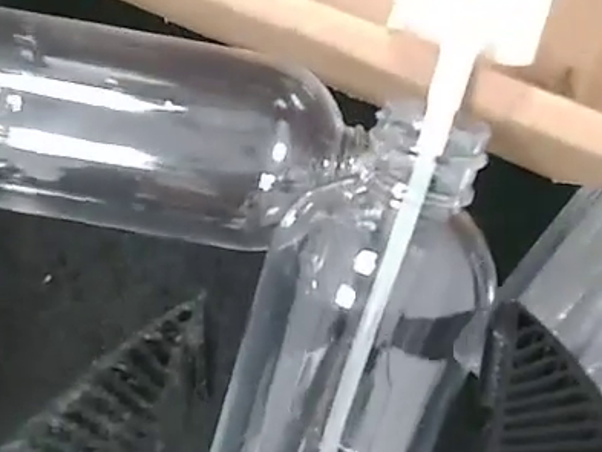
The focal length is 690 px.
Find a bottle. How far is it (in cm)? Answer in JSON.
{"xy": [14, 111], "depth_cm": 13.8}
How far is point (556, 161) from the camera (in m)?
0.13
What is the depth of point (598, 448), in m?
0.09
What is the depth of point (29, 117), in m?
0.14
